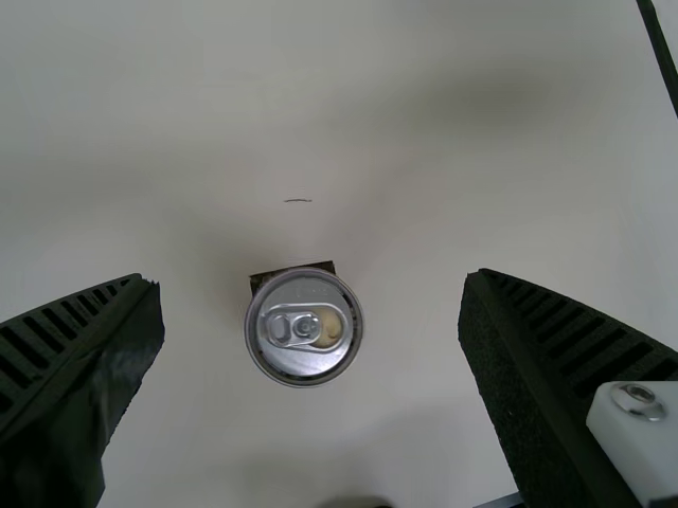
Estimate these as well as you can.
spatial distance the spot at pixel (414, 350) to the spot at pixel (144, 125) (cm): 30.1
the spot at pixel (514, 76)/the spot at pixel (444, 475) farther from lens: spot at pixel (514, 76)
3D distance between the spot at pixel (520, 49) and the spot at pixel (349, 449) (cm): 41.7
